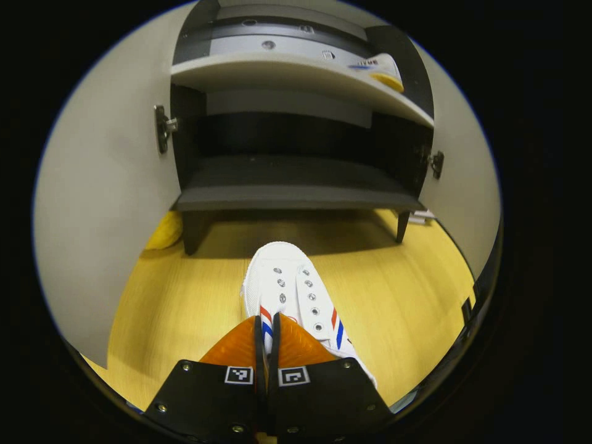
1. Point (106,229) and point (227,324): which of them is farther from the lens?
Point (227,324)
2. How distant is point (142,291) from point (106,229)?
21.6 centimeters
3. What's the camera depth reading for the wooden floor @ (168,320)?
19.6 centimeters
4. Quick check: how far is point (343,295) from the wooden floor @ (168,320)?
26.0 centimeters
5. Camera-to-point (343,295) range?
27.4 centimeters
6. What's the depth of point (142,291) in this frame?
22.1 centimeters
